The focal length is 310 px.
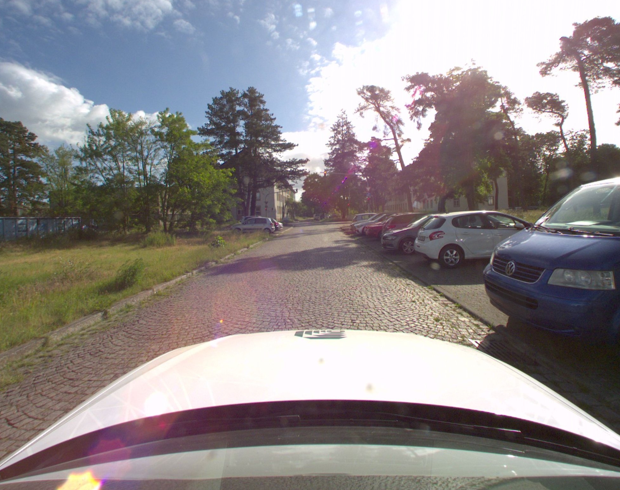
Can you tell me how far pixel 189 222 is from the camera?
942 inches

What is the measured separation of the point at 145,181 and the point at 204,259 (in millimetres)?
17395

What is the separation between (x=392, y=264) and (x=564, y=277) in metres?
6.31

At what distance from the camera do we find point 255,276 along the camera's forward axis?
797cm

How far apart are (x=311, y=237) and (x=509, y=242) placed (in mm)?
16790

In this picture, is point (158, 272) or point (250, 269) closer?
point (158, 272)

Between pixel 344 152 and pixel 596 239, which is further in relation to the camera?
pixel 344 152

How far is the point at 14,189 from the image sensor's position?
52.9m

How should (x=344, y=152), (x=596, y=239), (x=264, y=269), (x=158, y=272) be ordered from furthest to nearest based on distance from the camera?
(x=344, y=152), (x=264, y=269), (x=158, y=272), (x=596, y=239)

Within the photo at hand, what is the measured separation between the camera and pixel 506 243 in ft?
13.4

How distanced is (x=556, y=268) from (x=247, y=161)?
4297cm

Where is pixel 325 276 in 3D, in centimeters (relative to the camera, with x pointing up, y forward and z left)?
(-75, 770, -39)

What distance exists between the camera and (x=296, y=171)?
44.2m

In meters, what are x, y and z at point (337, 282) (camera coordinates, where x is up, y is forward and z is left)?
(-0.79, 6.95, -0.62)

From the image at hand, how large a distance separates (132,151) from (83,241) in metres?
9.67

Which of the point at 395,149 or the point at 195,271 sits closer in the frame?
the point at 195,271

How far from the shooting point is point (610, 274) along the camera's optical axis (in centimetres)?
287

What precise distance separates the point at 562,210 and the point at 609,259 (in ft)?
5.12

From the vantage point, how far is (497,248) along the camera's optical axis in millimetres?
4183

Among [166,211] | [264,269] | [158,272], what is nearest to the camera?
[158,272]

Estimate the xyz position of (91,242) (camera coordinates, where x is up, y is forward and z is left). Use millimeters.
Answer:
(173, 19221, 13351)

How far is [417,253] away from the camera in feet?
30.3

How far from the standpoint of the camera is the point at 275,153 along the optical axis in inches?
1914
